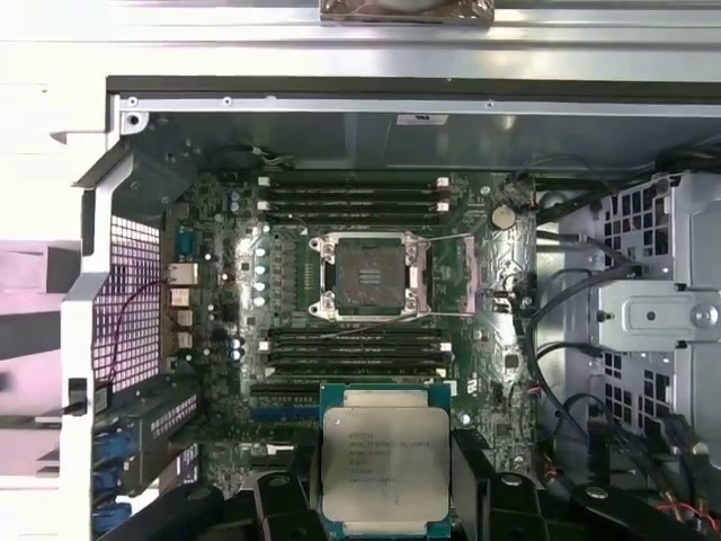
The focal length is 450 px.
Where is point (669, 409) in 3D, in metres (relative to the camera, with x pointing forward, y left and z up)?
(0.305, -0.214, -0.093)

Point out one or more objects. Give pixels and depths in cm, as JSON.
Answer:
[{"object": "cpu", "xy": [385, 468], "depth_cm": 14.4}, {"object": "motherboard", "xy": [225, 293], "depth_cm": 37.9}, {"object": "socket", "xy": [372, 274], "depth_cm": 37.7}]

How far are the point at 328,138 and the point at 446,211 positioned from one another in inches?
4.75

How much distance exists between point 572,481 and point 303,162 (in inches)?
13.80

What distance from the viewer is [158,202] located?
1.026ft

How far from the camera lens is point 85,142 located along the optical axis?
0.765ft

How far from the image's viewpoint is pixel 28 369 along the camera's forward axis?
1.270 feet

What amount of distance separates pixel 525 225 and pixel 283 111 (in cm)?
23.9

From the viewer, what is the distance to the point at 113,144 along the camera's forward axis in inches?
9.18

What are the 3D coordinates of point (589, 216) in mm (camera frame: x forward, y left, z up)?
(399, -207, 53)

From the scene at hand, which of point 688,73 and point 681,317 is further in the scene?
point 688,73

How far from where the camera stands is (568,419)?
0.36m

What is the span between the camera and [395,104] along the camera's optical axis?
0.768ft

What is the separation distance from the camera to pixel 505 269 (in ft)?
1.25

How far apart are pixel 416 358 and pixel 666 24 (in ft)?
1.26

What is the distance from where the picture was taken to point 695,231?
0.982 feet

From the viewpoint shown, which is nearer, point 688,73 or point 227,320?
point 227,320

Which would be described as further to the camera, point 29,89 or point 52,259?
point 29,89
